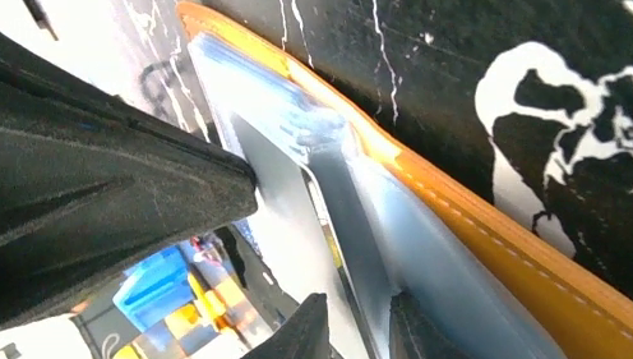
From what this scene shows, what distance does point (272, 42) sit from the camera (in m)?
0.14

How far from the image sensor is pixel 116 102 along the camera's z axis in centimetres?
14.7

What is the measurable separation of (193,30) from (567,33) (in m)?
0.13

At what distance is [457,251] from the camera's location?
96mm

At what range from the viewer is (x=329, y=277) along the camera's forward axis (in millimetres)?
152

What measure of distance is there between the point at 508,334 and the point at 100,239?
11.0 centimetres

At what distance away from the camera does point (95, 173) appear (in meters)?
0.14

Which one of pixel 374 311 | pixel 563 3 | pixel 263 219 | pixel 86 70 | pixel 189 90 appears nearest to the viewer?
pixel 563 3

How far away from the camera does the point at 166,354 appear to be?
2.722ft

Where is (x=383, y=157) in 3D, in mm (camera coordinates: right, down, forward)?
(13, -4, 107)

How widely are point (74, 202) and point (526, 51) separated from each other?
0.370 feet

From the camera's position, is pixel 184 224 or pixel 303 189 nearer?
pixel 303 189

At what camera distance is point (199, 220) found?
158 millimetres

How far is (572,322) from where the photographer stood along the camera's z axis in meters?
0.08

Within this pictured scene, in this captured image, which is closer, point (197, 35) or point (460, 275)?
point (460, 275)

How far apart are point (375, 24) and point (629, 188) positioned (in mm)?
49

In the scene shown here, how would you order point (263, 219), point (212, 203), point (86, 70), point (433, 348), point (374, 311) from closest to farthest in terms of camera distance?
point (433, 348) → point (374, 311) → point (212, 203) → point (263, 219) → point (86, 70)

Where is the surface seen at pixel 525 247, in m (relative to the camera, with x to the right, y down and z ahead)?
(0.032, 0.010, 0.083)

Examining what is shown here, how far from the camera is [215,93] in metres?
0.17

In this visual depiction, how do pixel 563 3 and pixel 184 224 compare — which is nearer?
pixel 563 3

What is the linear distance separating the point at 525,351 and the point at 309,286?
0.10 meters

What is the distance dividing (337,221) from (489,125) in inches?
1.99

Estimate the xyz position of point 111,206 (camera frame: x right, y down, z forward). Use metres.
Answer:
(-0.052, 0.007, 0.147)
